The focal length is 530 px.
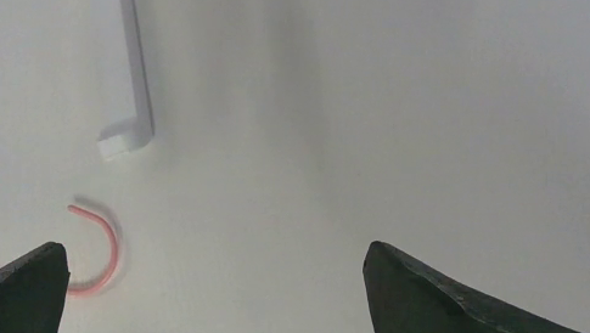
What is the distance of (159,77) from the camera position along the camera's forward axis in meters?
0.357

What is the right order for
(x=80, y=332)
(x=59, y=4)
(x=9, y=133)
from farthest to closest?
(x=59, y=4), (x=9, y=133), (x=80, y=332)

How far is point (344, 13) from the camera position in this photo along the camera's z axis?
0.344 metres

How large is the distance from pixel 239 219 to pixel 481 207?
0.131 m

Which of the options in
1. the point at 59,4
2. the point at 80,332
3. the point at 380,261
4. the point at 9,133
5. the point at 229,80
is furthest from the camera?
the point at 59,4

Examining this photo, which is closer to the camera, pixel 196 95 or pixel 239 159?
pixel 239 159

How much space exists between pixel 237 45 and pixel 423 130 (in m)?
0.134

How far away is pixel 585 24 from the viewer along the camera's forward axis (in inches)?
12.24

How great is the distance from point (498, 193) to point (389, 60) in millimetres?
100

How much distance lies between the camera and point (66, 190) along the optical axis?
1.117 feet

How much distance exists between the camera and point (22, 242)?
0.333 meters

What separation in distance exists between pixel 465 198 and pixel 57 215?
0.253m

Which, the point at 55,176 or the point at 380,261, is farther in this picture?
the point at 55,176

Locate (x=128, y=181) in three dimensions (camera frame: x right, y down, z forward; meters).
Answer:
(-0.110, 0.010, 0.333)

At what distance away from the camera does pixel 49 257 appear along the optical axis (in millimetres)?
125

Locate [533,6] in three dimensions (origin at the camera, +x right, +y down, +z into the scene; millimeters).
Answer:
(132, -90, 320)

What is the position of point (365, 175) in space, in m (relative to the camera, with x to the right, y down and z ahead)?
(0.038, 0.005, 0.304)

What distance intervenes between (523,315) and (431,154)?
210 mm

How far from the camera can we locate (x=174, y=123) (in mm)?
341

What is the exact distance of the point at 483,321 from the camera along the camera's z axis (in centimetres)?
9.3

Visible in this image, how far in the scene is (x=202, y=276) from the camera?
30.1 centimetres

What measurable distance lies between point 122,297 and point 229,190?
0.304 ft
